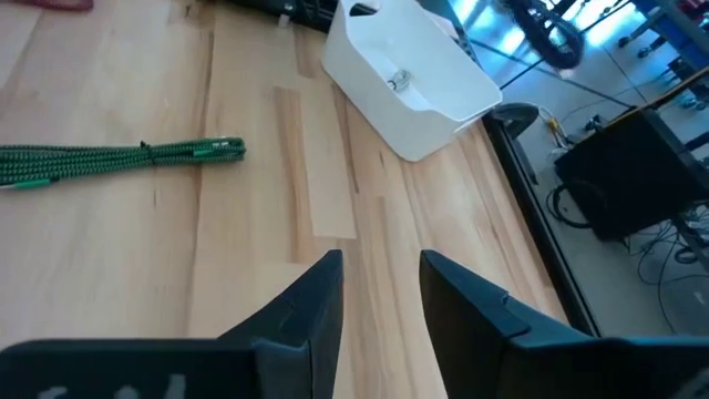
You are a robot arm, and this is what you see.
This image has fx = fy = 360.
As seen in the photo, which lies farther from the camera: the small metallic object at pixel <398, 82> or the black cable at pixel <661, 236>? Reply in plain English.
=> That would be the black cable.
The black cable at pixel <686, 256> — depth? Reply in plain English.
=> Its depth is about 232.4 cm.
